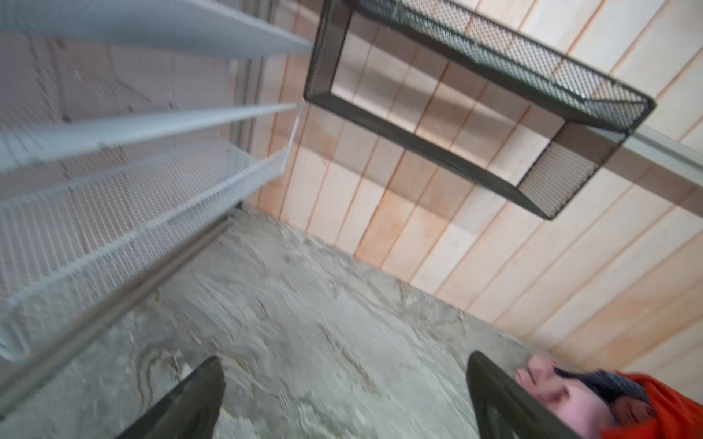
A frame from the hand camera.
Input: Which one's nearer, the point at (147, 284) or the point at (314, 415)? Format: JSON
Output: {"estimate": "point at (314, 415)"}
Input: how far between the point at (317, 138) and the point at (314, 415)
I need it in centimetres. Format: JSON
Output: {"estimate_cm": 39.4}
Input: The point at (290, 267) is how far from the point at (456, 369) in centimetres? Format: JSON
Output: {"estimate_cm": 31.6}
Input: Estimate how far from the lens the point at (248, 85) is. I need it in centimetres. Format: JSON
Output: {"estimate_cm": 40.4}
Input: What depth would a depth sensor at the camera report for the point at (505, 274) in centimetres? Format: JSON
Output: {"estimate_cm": 49.6}
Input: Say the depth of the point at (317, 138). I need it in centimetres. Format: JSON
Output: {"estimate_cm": 45.5}
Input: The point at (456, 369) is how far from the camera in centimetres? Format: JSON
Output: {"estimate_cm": 39.9}
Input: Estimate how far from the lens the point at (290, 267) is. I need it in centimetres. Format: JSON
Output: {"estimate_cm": 43.2}
